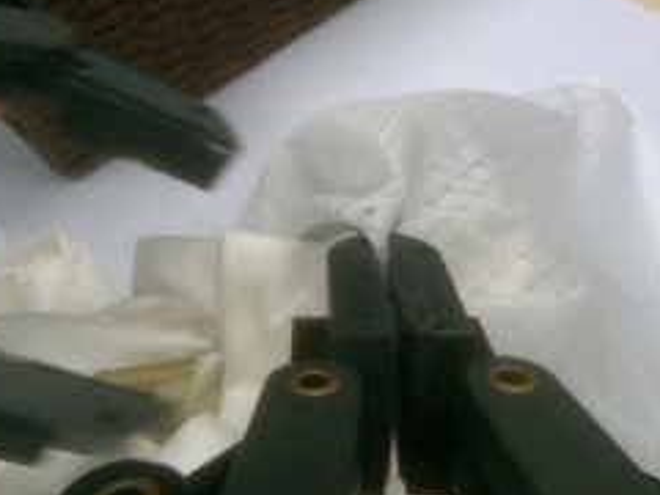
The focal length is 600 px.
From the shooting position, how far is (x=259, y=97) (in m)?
0.35

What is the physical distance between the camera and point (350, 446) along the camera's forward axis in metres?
0.06

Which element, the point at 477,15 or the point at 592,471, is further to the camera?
the point at 477,15

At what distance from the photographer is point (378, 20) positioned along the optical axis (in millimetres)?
383

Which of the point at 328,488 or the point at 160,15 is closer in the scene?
the point at 328,488

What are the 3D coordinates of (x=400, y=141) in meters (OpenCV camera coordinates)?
(0.018, -0.027, 0.152)

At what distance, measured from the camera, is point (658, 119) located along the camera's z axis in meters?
0.33

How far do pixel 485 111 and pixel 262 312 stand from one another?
87mm

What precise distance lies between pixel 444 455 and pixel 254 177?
0.824 feet

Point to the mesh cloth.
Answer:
(570, 188)

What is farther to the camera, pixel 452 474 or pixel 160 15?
pixel 160 15

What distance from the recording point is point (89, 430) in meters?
0.10

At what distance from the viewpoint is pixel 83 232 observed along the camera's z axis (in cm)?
30.1

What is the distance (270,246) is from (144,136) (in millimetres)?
42

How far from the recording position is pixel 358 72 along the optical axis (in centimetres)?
35.8

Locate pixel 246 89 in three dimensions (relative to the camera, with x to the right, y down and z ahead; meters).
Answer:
(-0.050, -0.094, 0.353)

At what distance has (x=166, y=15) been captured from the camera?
0.973 ft

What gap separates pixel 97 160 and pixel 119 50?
2.43 inches
